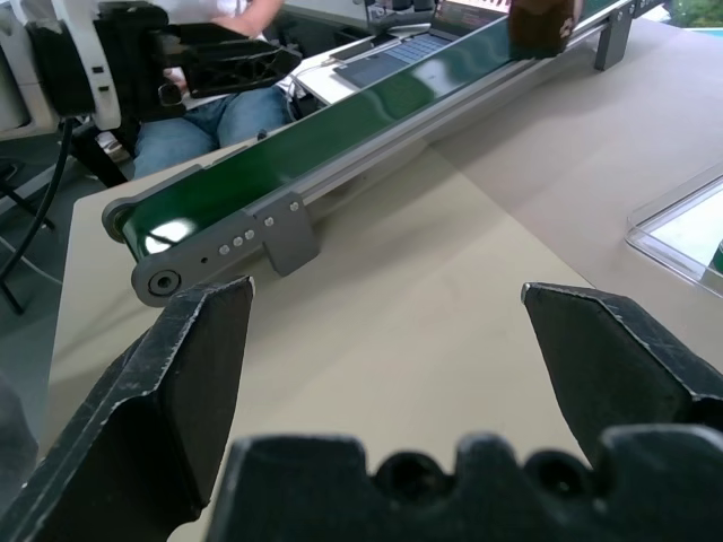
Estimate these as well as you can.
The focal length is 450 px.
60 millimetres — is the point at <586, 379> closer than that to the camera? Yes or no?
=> No
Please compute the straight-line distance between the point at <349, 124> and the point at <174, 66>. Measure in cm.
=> 15.0 centimetres or so.
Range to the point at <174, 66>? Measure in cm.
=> Its depth is about 28.2 centimetres.
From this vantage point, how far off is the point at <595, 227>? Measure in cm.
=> 35.3 centimetres or so.
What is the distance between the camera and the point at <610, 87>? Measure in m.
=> Estimated at 0.510 metres.
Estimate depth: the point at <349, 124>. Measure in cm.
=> Looks like 38.3 centimetres.
